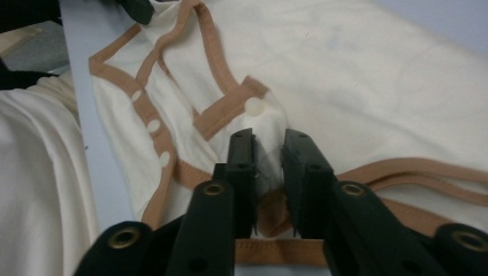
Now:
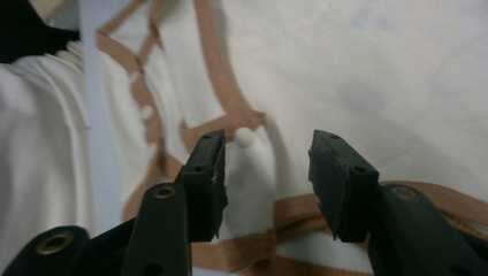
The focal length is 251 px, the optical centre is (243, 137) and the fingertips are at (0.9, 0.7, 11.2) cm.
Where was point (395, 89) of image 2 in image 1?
[371, 91]
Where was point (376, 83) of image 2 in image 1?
[356, 88]
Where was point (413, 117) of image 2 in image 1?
[390, 112]
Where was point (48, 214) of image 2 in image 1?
[29, 249]
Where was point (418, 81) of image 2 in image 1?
[386, 84]
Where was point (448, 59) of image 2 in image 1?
[404, 68]
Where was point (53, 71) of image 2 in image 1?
[28, 104]
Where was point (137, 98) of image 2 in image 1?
[141, 114]
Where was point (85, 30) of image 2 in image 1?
[75, 59]
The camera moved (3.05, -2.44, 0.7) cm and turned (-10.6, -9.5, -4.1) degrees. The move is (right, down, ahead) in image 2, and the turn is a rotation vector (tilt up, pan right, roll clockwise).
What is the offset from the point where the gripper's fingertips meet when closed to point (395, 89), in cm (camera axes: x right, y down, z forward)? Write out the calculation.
Same point in image 1: (371, 91)
Lens distortion: small
Corrected for the turn = (371, 91) rotated by (10.6, 9.5, 4.1) degrees = (443, 45)
Disparity in x = 443 − 395 = 48 px
Pixels from centre = 443 − 243 = 200 px
Depth = (focal length × move right − pixels from centre × move ahead) / disparity = (251 × 3.05 − 200 × 0.7) / 48 = (765.55 − 140) / 48 = 625.55 / 48 = 13.0 cm
Right of the camera = (x − centre x) × depth / focal length = (395 − 243) × 13.0 / 251 = 7.9 cm
Down from the camera = (y − centre y) × depth / focal length = (89 − 137) × 13.0 / 251 = -2.5 cm
From the fingertips = (right, down, depth) − fingertips = (7.9, -2.5, 13.0) − (0.9, 0.7, 11.2) = (7.0, -3.2, 1.8) cm
If I closed now, would that point be between the fingertips? no
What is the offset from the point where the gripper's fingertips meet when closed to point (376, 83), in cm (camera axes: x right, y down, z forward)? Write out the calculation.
Same point in image 1: (356, 88)
Lens distortion: small
Corrected for the turn = (356, 88) rotated by (10.6, 9.5, 4.1) degrees = (425, 41)
Disparity in x = 425 − 376 = 49 px
Pixels from centre = 425 − 243 = 182 px
Depth = (focal length × move right − pixels from centre × move ahead) / disparity = (251 × 3.05 − 182 × 0.7) / 49 = (765.55 − 127.4) / 49 = 638.15 / 49 = 13.0 cm
Right of the camera = (x − centre x) × depth / focal length = (376 − 243) × 13.0 / 251 = 6.9 cm
Down from the camera = (y − centre y) × depth / focal length = (83 − 137) × 13.0 / 251 = -2.8 cm
From the fingertips = (right, down, depth) − fingertips = (6.9, -2.8, 13.0) − (0.9, 0.7, 11.2) = (6.0, -3.5, 1.8) cm
If I closed now, would that point be between the fingertips? no
